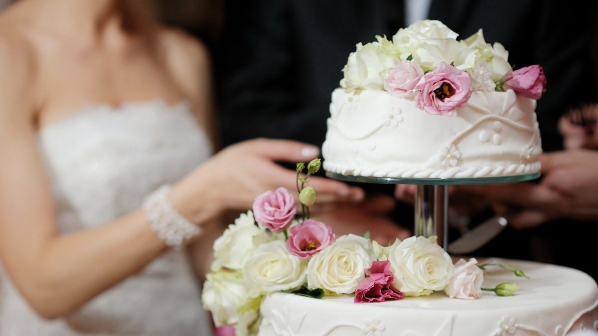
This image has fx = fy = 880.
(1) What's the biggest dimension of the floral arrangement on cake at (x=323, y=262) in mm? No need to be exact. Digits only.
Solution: 288
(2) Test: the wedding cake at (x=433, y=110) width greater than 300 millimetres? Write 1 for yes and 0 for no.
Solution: 0
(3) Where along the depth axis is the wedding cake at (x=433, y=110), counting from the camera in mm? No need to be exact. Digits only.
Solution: 808
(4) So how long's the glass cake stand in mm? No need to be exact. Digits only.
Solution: 222
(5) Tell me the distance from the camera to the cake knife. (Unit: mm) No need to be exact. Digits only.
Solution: 988
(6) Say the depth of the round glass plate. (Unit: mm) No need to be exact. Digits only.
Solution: 826
